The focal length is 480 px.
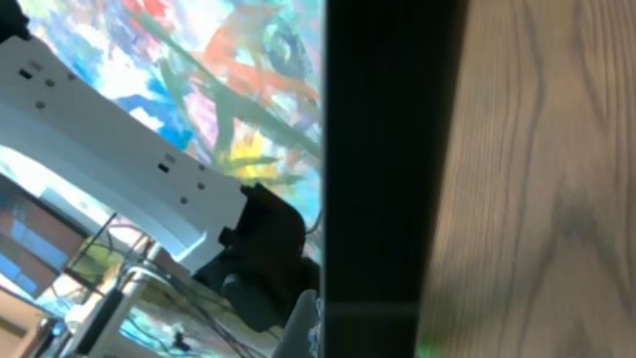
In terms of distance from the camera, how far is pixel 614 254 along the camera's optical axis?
292mm

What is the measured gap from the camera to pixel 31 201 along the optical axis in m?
1.449

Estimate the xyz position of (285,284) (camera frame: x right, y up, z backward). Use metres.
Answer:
(-0.024, -0.079, -0.369)

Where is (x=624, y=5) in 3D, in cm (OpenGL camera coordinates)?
(27.6, 15.6, -41.4)

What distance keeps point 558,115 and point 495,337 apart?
0.647 feet

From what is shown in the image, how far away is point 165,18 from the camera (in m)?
1.002

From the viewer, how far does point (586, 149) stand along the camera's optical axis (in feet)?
1.173

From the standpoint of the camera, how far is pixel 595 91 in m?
0.384

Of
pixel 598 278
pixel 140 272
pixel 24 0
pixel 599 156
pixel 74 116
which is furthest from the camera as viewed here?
pixel 140 272

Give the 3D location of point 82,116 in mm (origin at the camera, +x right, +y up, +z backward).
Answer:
(-157, 42, -320)

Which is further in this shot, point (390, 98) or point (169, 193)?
point (169, 193)

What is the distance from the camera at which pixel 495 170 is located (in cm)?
43.3

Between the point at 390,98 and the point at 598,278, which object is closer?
the point at 390,98

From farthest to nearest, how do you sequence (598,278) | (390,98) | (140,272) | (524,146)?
(140,272)
(524,146)
(598,278)
(390,98)

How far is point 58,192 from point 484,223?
1.346 meters

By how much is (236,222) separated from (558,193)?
0.241 m

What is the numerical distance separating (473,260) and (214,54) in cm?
81.1

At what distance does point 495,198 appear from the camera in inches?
16.19

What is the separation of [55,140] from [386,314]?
30.8 cm

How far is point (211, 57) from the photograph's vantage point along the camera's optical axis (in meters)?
1.048

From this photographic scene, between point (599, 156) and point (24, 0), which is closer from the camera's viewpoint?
point (599, 156)

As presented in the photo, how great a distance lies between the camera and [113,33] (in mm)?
1078

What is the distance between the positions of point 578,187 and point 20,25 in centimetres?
40.3
